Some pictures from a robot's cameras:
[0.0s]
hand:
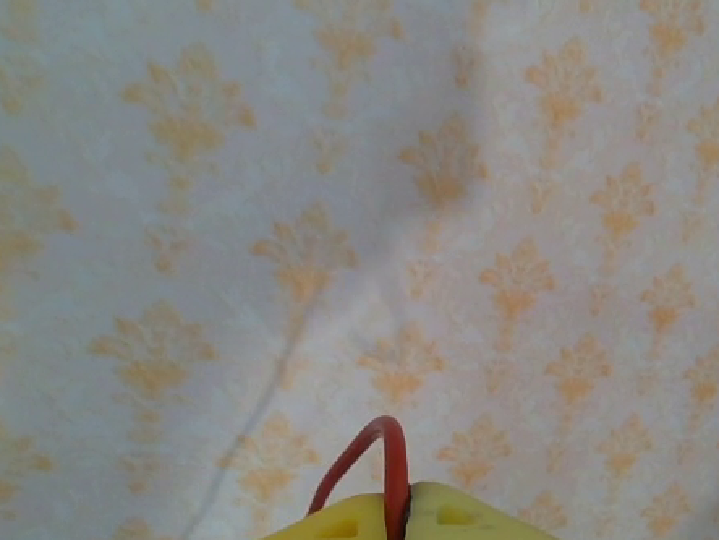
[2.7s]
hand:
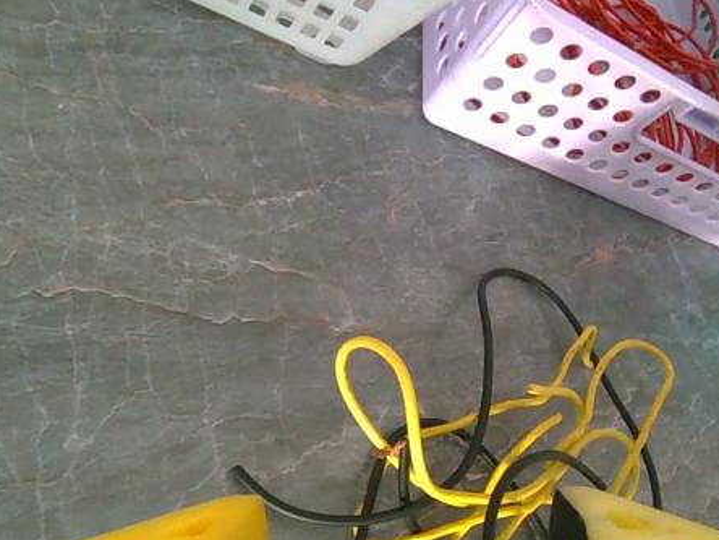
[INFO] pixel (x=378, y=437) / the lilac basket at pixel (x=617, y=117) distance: 18.1 centimeters
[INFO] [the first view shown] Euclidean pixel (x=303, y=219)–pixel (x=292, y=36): 9.1 centimeters
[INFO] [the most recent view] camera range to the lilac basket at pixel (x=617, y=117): 27.6 centimeters
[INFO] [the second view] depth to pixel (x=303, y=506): 19.1 centimeters
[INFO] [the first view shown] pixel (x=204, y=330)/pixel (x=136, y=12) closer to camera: pixel (x=136, y=12)
